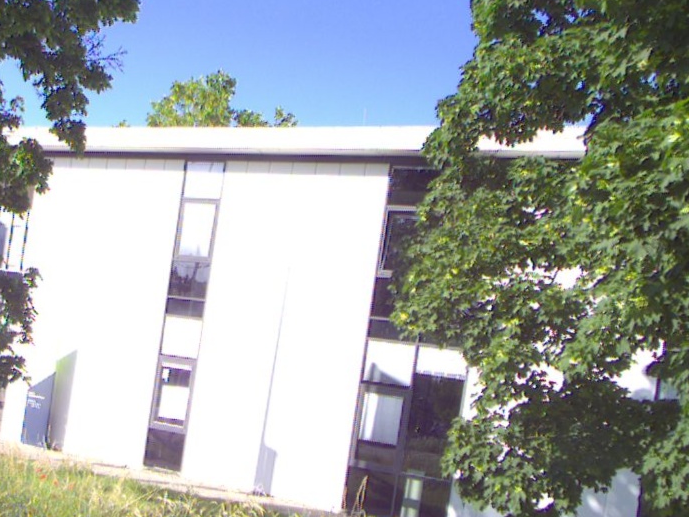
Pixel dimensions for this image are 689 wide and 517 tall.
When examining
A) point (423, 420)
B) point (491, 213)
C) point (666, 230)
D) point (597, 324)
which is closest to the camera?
point (666, 230)

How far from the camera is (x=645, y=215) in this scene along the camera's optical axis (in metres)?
5.59

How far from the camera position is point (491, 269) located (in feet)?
33.1

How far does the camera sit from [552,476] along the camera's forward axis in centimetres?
911

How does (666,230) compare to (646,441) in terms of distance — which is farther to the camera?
(646,441)

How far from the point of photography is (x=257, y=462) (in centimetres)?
2292

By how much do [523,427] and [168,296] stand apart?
1647 cm

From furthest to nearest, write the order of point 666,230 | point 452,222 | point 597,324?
point 452,222, point 597,324, point 666,230

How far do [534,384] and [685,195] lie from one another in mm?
3744

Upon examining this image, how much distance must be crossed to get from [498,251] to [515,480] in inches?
81.7

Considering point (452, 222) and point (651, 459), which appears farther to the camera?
point (452, 222)

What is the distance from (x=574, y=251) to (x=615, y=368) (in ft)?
4.77

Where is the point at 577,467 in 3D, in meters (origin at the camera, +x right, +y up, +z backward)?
(2.15, -1.91, -9.63)

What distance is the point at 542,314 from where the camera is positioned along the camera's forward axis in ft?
29.9

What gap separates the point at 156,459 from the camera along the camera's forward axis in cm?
2734

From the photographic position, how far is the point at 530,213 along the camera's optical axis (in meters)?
12.0

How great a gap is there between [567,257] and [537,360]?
4.28 ft

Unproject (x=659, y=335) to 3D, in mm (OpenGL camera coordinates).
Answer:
(1998, -511, -6835)

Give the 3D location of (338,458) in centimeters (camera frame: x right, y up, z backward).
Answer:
(-16, -432, -2219)

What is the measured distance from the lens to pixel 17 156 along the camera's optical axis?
12.3 metres

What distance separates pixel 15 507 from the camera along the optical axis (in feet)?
25.2

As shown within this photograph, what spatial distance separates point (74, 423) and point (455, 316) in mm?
18047

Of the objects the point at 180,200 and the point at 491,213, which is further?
the point at 180,200
